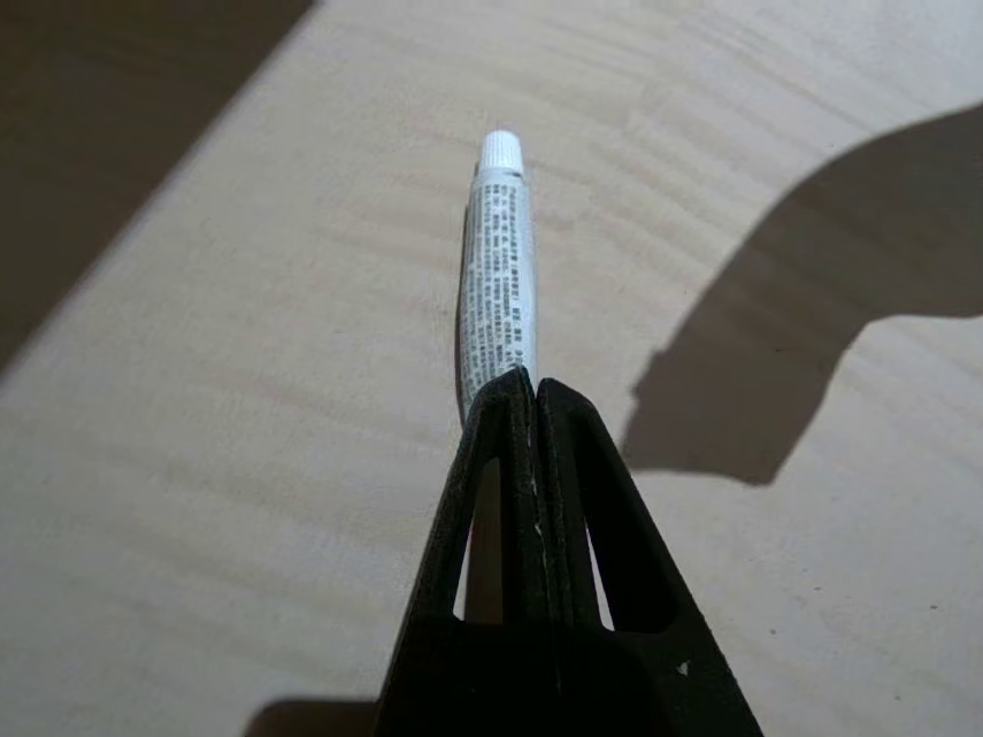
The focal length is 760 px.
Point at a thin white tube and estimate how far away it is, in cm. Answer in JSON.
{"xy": [493, 346], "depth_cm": 13.3}
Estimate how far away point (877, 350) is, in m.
0.160
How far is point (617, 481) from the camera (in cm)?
10.5
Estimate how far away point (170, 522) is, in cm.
12.6
